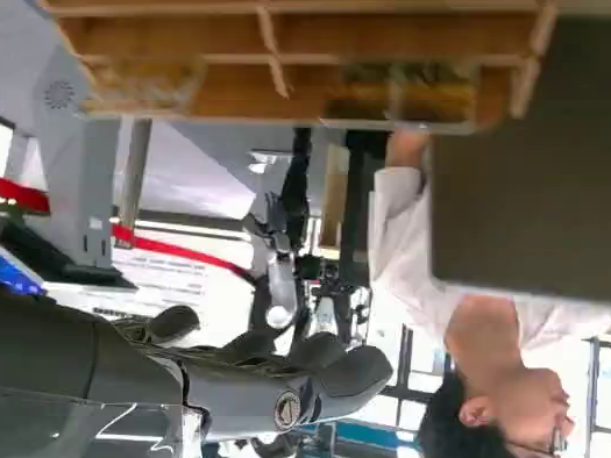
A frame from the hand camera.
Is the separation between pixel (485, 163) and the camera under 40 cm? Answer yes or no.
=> yes
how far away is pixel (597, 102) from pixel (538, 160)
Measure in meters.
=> Somewhere around 0.065 m.
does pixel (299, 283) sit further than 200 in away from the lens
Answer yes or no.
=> no
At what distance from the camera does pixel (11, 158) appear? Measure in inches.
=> Close to 129.7 in.
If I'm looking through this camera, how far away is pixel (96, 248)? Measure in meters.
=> 1.393 m, roughly.
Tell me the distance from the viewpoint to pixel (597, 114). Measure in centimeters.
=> Somewhere near 27.7 cm.
